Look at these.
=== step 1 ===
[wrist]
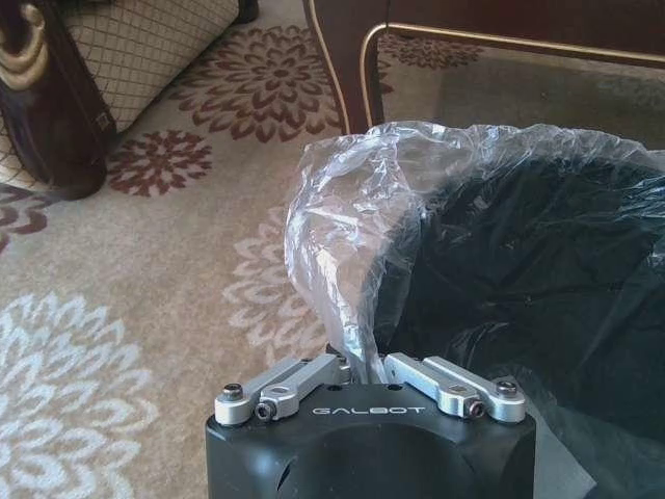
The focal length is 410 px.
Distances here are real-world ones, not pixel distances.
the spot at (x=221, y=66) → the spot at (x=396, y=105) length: 49.5 cm.
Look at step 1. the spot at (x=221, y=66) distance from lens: 111.1 cm.
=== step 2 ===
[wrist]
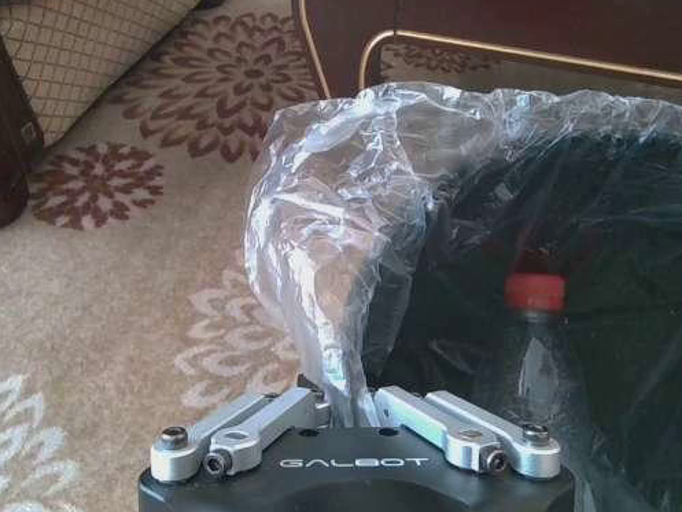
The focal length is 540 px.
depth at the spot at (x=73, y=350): 65.7 cm.
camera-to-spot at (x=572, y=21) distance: 55.2 cm.
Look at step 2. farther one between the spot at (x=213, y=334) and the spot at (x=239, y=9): The spot at (x=239, y=9).
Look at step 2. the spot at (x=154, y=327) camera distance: 69.2 cm.
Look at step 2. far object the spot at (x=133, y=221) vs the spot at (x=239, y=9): The spot at (x=239, y=9).
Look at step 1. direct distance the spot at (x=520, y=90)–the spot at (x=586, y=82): 19.9 cm.
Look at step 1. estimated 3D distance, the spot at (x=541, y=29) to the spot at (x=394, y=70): 63.8 cm.
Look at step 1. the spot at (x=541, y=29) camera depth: 51.4 cm.
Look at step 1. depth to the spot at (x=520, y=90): 105.8 cm.
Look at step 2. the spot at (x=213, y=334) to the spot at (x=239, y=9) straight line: 95.3 cm.
